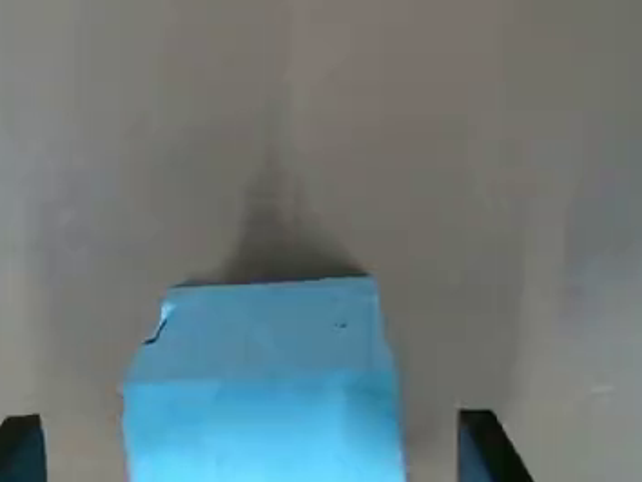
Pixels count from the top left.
- Looking at this photo, what's the depth of the surface at [158, 198]? Round it.
- It's about 19 centimetres away.
- The surface at [245, 131] is how far from the camera? Round it.
- It's 19 centimetres away.
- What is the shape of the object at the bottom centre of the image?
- It is box-shaped, with flat faces and fairly straight edges.
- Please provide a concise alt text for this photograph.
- A light blue block rests on a dull greyish-brown surface between two dark gripper tips.
- Say the depth of the surface at [612, 200]. Round it.
- The surface at [612, 200] sits about 20 centimetres away.
- Is the blue foam block at pixel [267, 461] less than 9 centimetres out from the lens? Write 1 for yes and 0 for no.
- 0
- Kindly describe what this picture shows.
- The picture shows a bright blue, box-like block with a small dark nick near one corner, casting a soft shadow on a plain greyish-brown surface, with dark gripper tips visible at the lower edge on either side.
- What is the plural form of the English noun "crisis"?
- Crises
